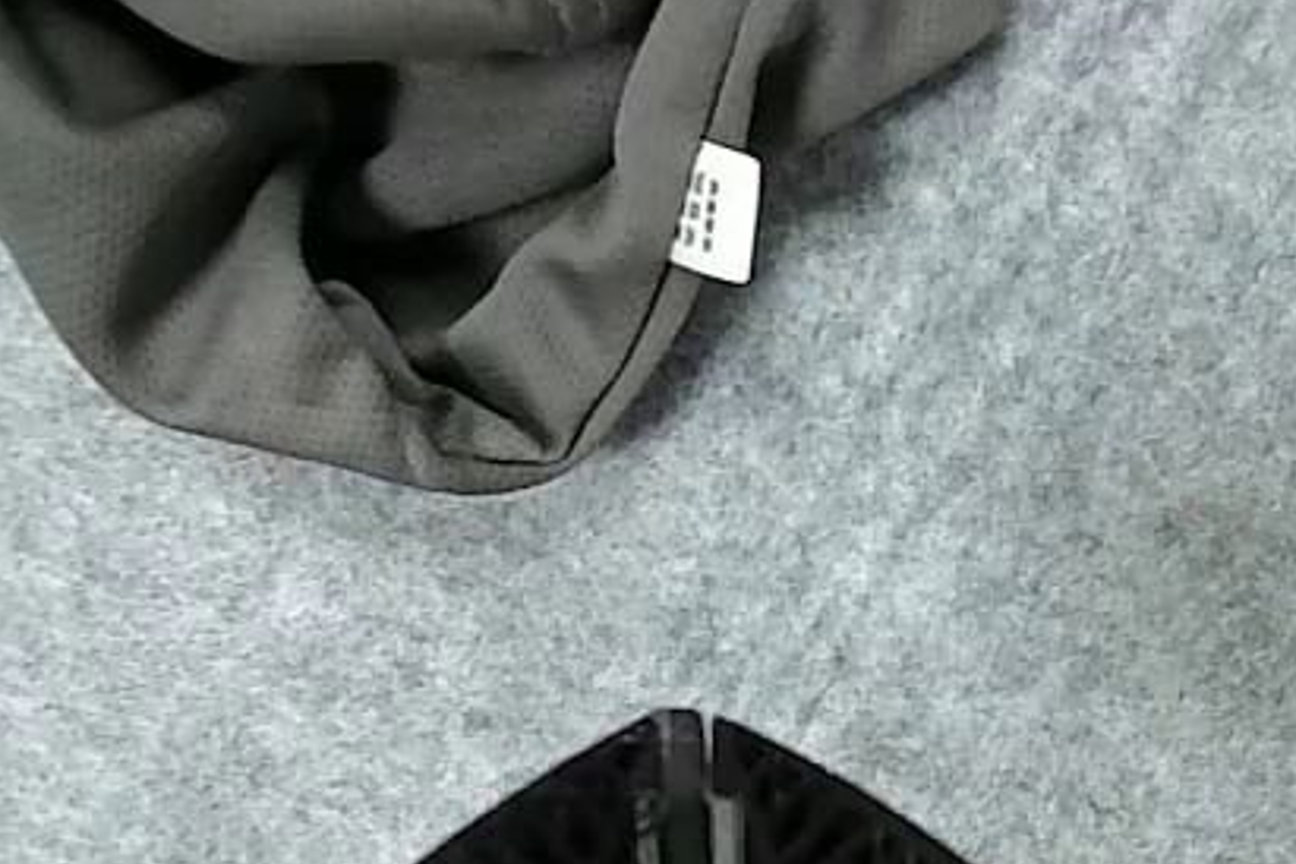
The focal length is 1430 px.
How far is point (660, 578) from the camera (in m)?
0.210
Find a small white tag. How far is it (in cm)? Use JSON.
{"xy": [720, 206], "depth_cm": 16.8}
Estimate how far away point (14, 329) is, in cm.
21.0
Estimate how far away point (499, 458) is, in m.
0.188
